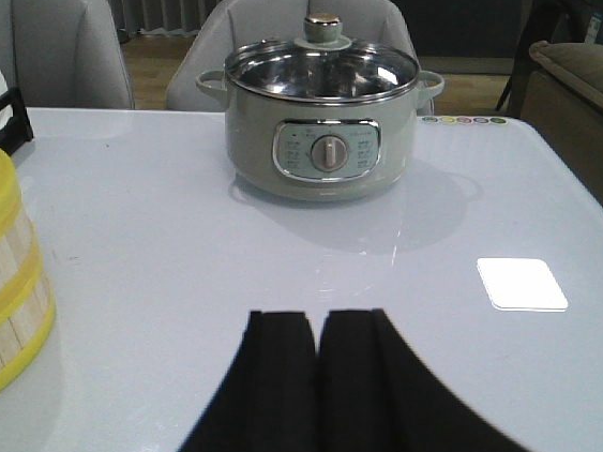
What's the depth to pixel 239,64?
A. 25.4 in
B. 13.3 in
A
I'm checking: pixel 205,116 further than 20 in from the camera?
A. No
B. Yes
B
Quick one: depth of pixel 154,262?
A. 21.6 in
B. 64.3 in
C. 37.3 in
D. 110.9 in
A
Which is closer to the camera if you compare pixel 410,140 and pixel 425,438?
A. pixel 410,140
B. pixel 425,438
B
